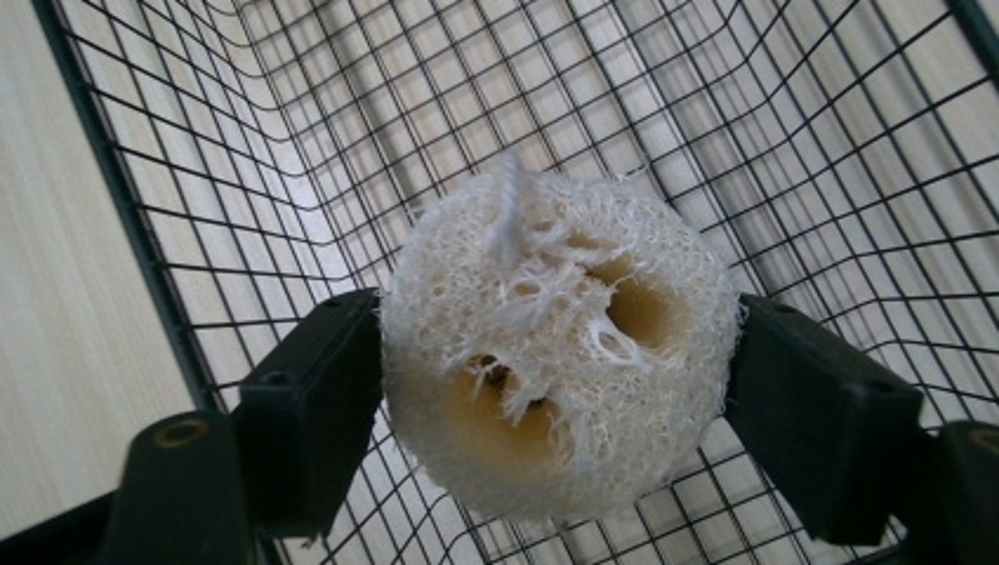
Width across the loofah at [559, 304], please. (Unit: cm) 5.1
